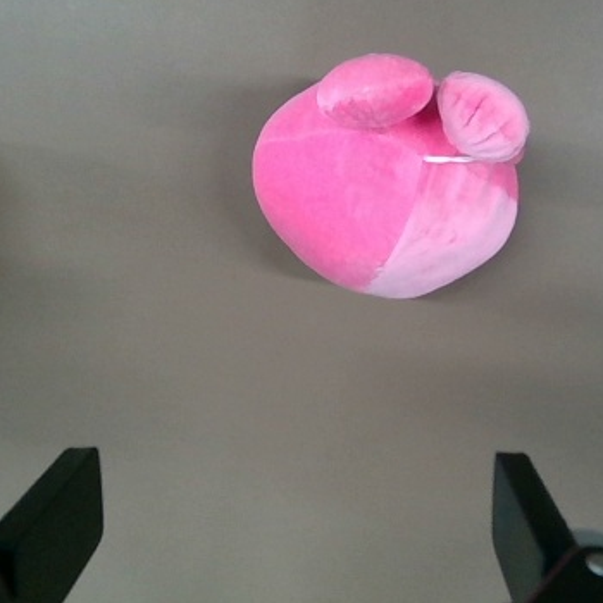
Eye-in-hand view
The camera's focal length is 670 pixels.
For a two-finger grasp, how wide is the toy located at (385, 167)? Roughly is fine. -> 0.18m
